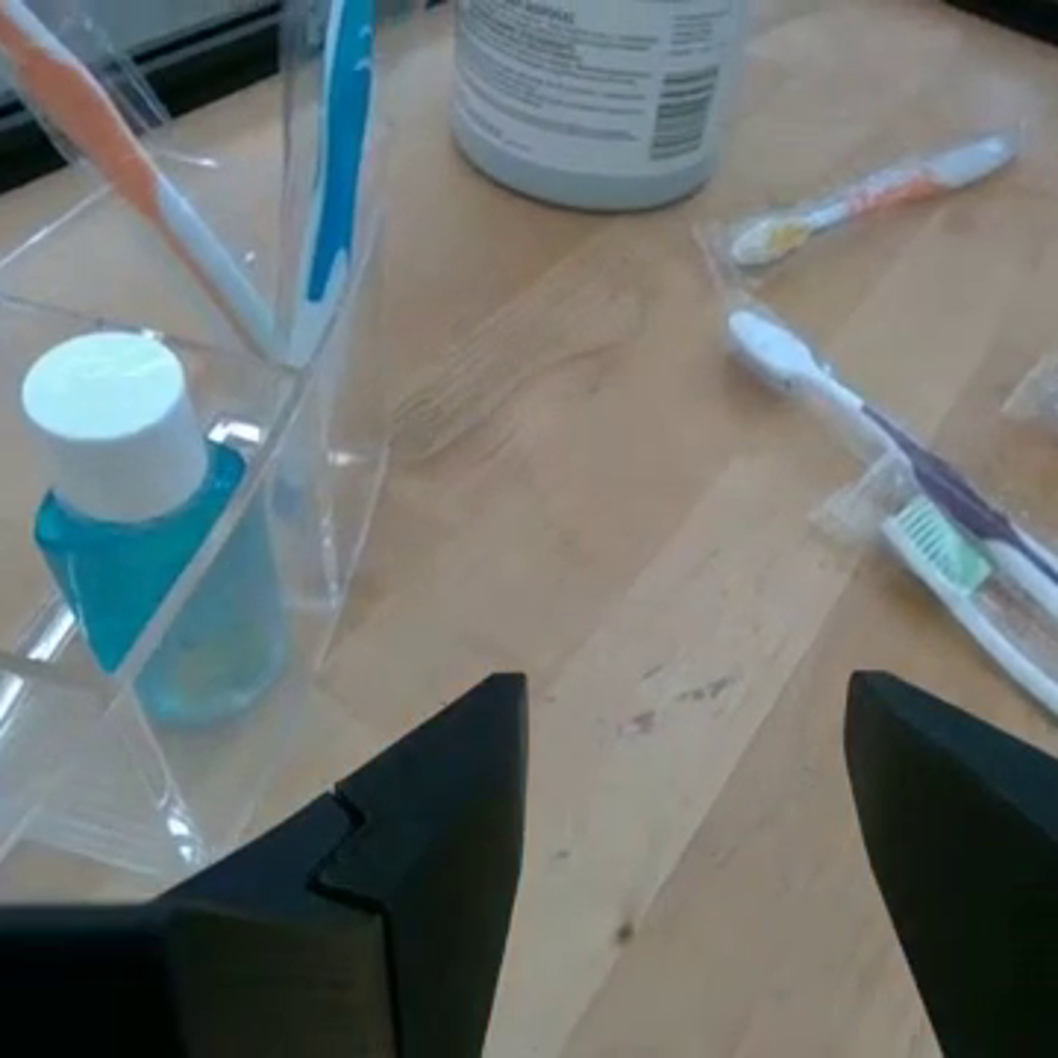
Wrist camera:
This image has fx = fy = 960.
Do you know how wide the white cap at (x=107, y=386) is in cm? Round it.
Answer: 2
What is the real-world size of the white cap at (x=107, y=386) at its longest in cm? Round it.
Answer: 3
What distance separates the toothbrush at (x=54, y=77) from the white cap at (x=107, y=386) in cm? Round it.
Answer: 7
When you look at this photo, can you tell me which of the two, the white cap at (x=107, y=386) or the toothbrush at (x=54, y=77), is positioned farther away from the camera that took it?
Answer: toothbrush
